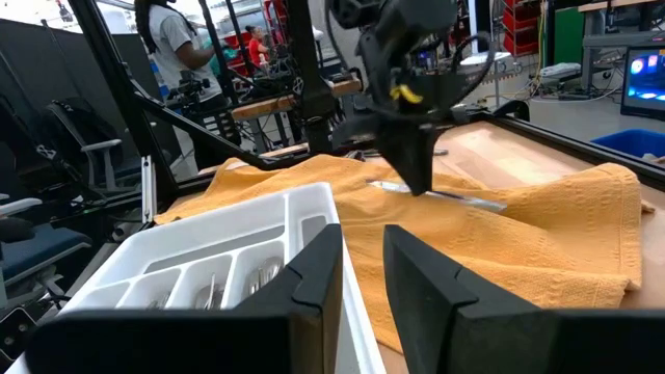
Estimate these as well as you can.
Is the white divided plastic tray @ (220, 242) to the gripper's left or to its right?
left
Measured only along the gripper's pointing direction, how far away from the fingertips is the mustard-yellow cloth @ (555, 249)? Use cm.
18.5 cm
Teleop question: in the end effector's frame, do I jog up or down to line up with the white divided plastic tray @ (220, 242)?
down
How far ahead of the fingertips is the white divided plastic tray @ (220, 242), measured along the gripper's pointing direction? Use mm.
342 mm
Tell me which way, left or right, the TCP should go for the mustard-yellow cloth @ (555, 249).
right
